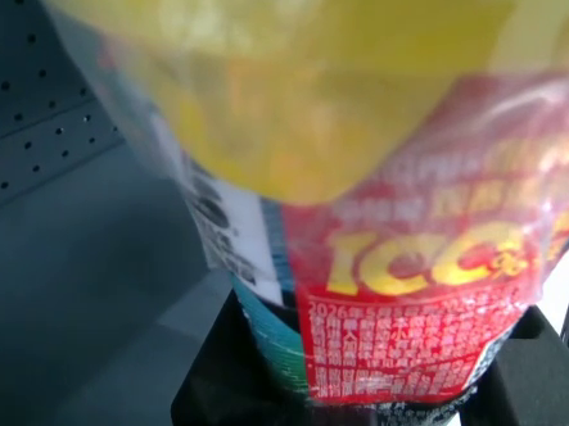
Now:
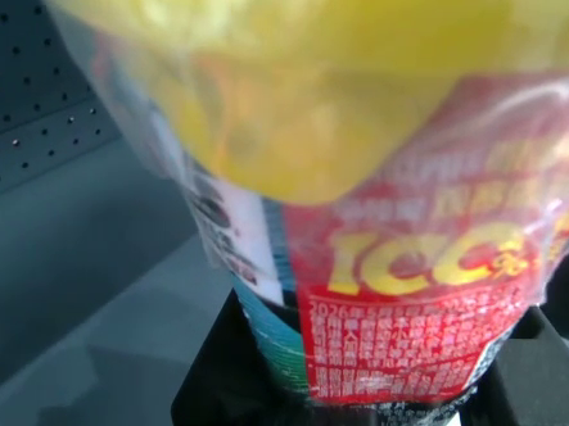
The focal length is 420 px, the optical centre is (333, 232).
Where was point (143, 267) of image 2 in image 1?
[171, 290]
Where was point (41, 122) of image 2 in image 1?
[55, 121]
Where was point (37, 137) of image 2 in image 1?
[50, 138]
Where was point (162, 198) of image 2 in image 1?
[188, 207]
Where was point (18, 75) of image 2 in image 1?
[32, 67]
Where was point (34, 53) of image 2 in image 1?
[50, 42]
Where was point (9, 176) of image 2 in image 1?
[18, 181]
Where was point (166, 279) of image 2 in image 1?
[197, 304]
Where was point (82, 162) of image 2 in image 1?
[98, 163]
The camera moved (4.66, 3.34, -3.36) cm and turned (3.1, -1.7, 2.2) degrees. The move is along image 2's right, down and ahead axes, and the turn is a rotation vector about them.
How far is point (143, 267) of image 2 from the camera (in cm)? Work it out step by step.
Same point in image 1: (171, 290)
Lens distortion: small
Without the rotation = (171, 290) rotated by (-3.1, 1.7, -2.2) degrees = (186, 319)
Parallax in y = 319 − 267 = 52 px
Pixels from centre = 319 − 232 = 87 px
Depth = (focal length × move down − pixels from centre × move ahead) ÷ parallax = (420 × 3.34 − 87 × (-3.36)) ÷ 52 = (1402.8 − (-292.32)) ÷ 52 = 1695.12 ÷ 52 = 32.6 cm
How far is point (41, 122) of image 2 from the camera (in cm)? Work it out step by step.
Same point in image 1: (55, 121)
Lens distortion: small
Without the rotation = (55, 121) rotated by (-3.1, 1.7, -2.2) degrees = (72, 157)
Parallax in y = 157 − 122 = 35 px
Pixels from centre = 157 − 232 = -75 px
Depth = (focal length × move down − pixels from centre × move ahead) ÷ parallax = (420 × 3.34 − (-75) × (-3.36)) ÷ 35 = (1402.8 − 252) ÷ 35 = 1150.8 ÷ 35 = 32.9 cm
